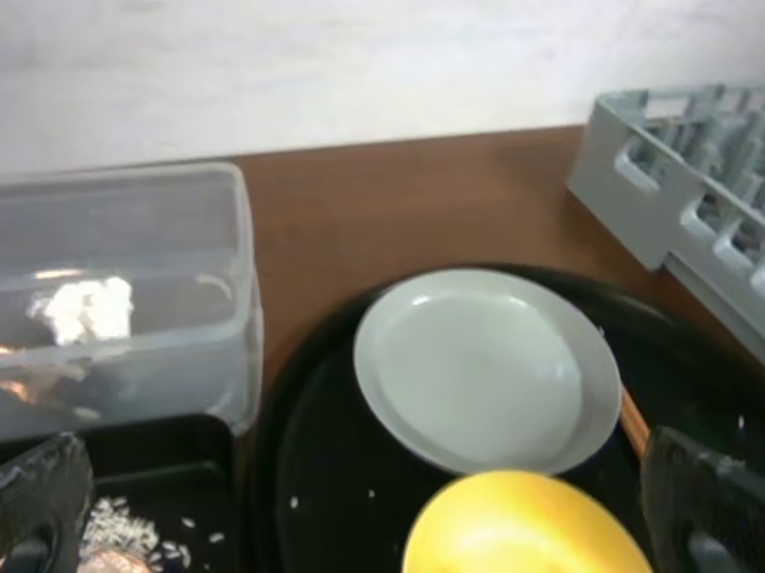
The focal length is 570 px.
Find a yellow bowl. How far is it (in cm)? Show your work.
Position in the image: (511, 521)
Opposite edges: (417, 521), (617, 521)
Span in pixels = 617 - 417 = 200 px
Actual span ≈ 10.2 cm
Distance from the camera = focal length * actual span / span in pixels = 570 * 10.2 / 200 = 29.1 cm
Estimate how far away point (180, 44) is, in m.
0.57
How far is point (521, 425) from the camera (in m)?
0.38
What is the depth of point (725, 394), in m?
0.41
